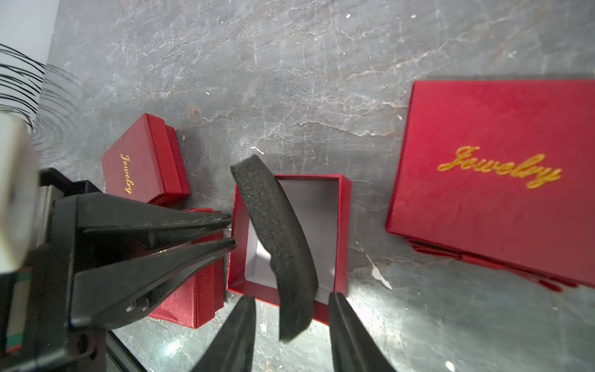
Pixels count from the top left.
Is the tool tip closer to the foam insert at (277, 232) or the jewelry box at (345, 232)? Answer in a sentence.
The fingertips lie closer to one of the foam insert at (277, 232) and the jewelry box at (345, 232): the foam insert.
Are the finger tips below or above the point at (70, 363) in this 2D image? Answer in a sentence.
The finger tips appear above the point at (70, 363) in the 2D image.
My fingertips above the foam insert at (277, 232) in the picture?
No.
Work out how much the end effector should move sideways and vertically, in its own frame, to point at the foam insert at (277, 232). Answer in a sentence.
The gripper should go 0.7 cm to the left and 2.9 cm up.
